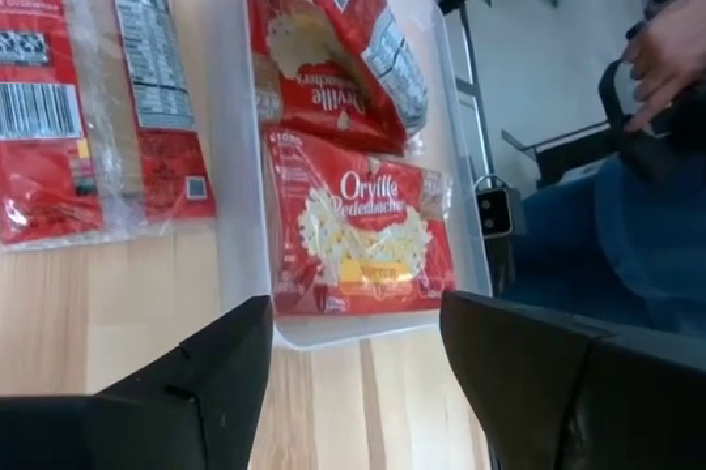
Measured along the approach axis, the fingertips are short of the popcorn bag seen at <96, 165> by 13 cm.
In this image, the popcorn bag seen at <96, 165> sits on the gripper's left.
